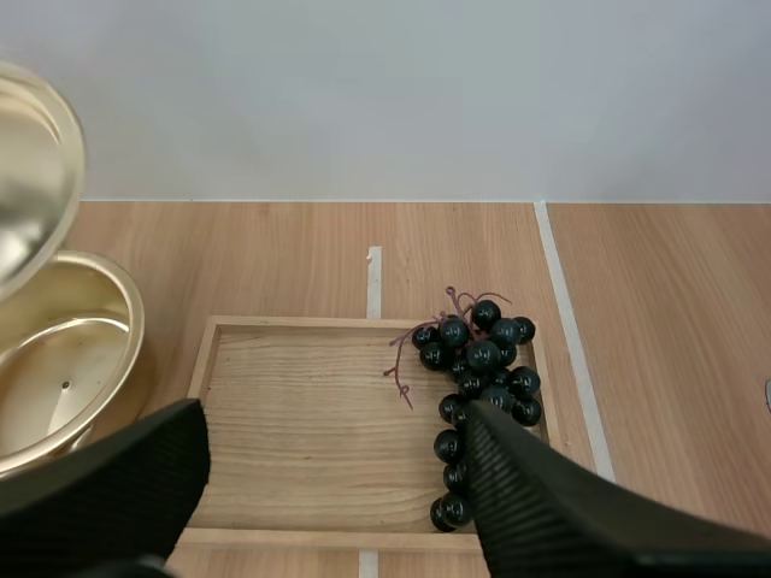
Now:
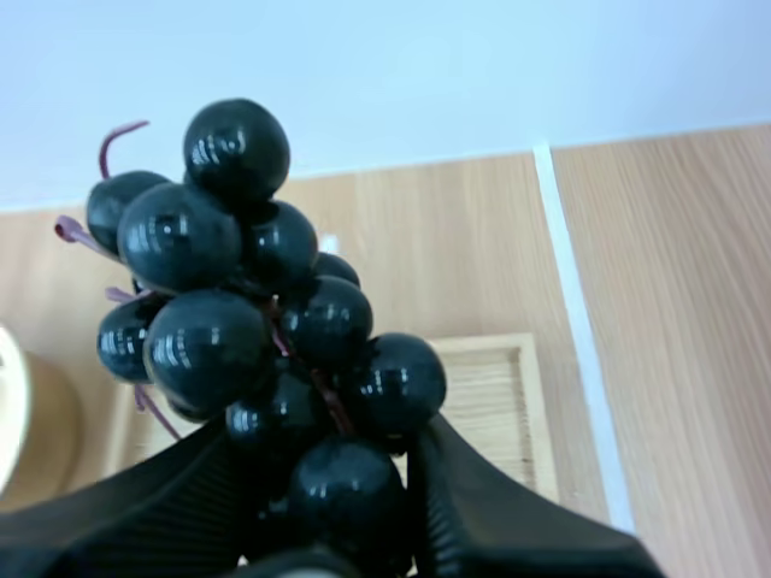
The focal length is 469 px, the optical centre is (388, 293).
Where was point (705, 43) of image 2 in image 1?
[656, 139]
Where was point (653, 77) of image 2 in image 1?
[622, 158]
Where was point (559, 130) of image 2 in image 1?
[554, 189]
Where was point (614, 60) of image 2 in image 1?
[598, 142]
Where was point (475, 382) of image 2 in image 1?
hidden
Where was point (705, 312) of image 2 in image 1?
[659, 323]
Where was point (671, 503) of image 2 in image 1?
[639, 453]
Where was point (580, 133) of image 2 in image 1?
[568, 193]
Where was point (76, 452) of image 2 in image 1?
[149, 390]
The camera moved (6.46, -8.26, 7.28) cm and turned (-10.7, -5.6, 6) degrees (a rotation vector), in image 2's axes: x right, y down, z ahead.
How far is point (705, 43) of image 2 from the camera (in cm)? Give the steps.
Same point in image 1: (656, 139)
Lens distortion: small
Corrected for the turn = (656, 139) rotated by (10.7, 5.6, -6) degrees = (725, -16)
Disparity in y = -16 - 43 = -59 px
Pixels from centre = -16 - 293 = -309 px
Depth = (focal length * move down - pixels from centre * move ahead) / disparity = (469 * (-8.26) - (-309) * 7.28) / (-59) = (-3873.94 - (-2249.52)) / (-59) = -1624.42 / (-59) = 27.5 cm
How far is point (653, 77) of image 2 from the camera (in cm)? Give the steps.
Same point in image 1: (622, 158)
Lens distortion: small
Corrected for the turn = (622, 158) rotated by (10.7, 5.6, -6) degrees = (683, 14)
Disparity in y = 14 - 77 = -63 px
Pixels from centre = 14 - 293 = -279 px
Depth = (focal length * move down - pixels from centre * move ahead) / disparity = (469 * (-8.26) - (-279) * 7.28) / (-63) = (-3873.94 - (-2031.12)) / (-63) = -1842.82 / (-63) = 29.3 cm
